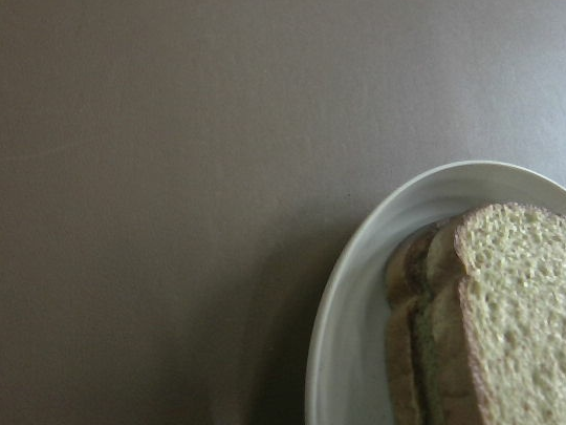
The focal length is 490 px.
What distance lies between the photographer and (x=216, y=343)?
0.172 m

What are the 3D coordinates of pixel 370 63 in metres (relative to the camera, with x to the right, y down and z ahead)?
(0.043, -0.073, 0.236)

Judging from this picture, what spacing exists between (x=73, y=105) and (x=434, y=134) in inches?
6.50

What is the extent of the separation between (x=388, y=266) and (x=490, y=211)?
0.144 ft

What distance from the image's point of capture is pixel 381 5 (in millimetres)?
249

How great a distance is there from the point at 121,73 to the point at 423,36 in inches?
6.33

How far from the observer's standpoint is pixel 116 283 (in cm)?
16.3

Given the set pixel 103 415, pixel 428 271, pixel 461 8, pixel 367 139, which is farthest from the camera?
pixel 461 8

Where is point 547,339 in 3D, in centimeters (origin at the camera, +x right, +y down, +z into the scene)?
(9.2, 4.4, 16.9)

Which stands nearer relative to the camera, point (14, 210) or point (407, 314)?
point (14, 210)

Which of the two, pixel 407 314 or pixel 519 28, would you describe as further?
pixel 519 28

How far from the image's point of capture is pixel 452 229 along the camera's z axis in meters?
0.177

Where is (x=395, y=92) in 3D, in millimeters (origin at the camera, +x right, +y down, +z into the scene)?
(55, -59, 238)

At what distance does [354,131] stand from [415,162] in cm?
3.5

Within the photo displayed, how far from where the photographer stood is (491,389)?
0.152m

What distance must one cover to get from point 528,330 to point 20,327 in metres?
0.165

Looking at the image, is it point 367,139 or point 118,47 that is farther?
point 367,139

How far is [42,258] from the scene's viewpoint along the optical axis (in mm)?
156

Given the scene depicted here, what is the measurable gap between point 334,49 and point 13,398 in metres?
0.188

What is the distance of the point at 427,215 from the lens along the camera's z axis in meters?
0.211

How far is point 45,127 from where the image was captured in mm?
166

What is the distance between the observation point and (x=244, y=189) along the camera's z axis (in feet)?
0.627

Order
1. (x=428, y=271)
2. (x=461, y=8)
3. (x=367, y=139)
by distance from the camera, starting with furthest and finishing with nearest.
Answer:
(x=461, y=8)
(x=367, y=139)
(x=428, y=271)
